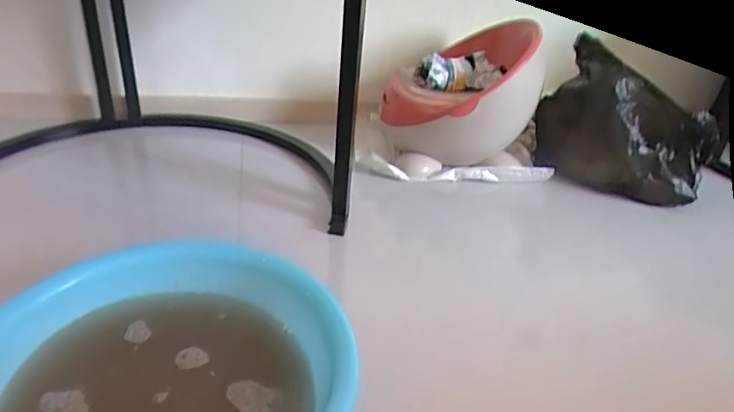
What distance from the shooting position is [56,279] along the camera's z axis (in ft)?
1.867

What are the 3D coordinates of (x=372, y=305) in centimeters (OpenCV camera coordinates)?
(1.4, 25.8, 136.1)

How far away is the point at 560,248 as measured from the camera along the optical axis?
119.7cm

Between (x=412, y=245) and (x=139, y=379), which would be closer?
(x=139, y=379)

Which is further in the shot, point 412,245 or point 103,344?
point 412,245

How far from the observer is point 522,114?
3.566 feet

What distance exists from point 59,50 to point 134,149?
0.849 feet

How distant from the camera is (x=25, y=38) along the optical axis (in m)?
1.084

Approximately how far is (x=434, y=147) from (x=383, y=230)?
23.5 cm

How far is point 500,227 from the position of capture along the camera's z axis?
1.197 m

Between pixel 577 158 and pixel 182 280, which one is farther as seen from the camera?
pixel 577 158

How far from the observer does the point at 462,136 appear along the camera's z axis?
1.066 metres

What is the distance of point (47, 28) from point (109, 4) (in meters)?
0.141

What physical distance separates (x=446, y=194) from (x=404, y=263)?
23.1 centimetres

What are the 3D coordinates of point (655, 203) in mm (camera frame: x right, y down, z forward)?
(592, -5, 1068)

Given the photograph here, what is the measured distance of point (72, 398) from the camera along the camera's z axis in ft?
1.647

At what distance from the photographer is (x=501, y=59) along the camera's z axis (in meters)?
1.140

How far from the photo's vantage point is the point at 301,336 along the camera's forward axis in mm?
604

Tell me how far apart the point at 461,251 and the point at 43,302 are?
0.889 meters

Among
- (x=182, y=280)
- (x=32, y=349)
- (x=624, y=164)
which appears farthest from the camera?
(x=624, y=164)

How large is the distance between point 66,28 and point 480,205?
0.957 m

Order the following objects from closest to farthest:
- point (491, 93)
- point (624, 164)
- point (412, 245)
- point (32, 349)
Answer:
point (32, 349) < point (491, 93) < point (624, 164) < point (412, 245)

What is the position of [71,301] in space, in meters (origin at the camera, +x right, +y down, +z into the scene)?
(-0.318, 0.103, 0.570)
